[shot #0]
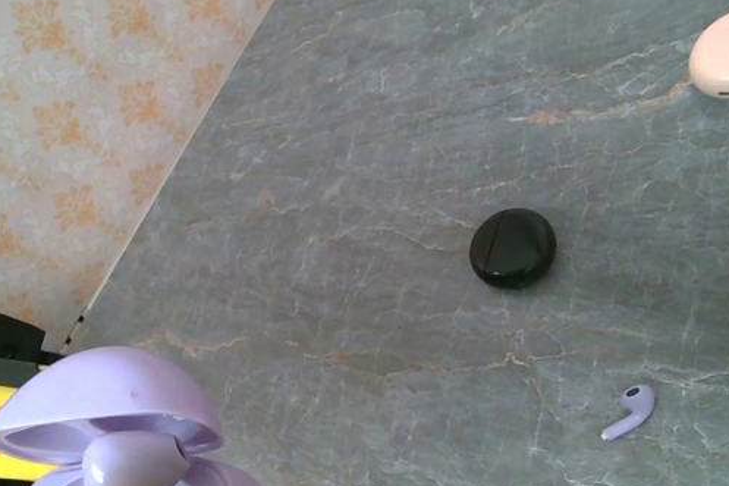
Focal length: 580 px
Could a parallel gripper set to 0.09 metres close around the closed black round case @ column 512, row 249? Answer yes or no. yes
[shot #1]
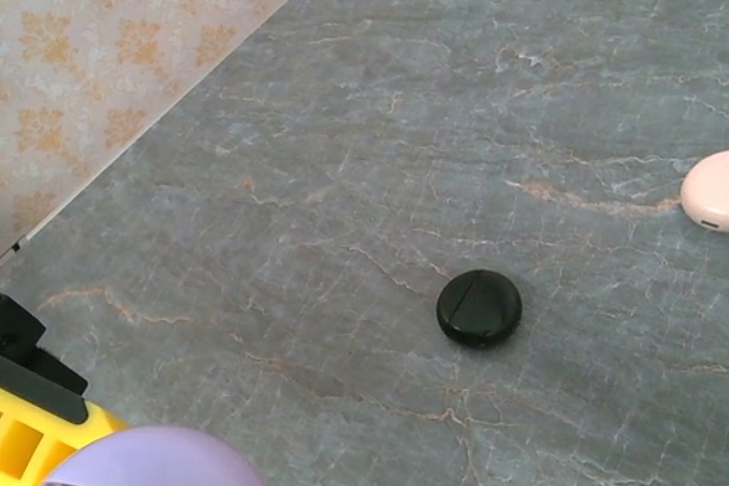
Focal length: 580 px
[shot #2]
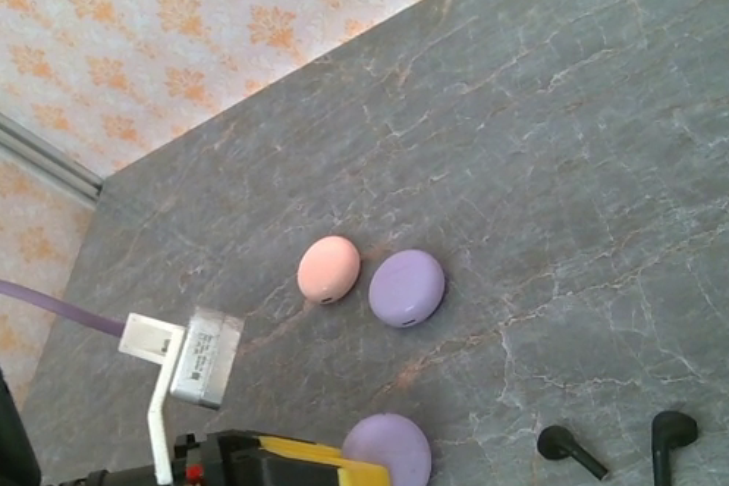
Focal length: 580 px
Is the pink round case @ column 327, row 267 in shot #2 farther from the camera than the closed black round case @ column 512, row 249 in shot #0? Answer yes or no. yes
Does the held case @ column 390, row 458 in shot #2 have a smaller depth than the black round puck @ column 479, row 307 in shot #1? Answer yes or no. yes
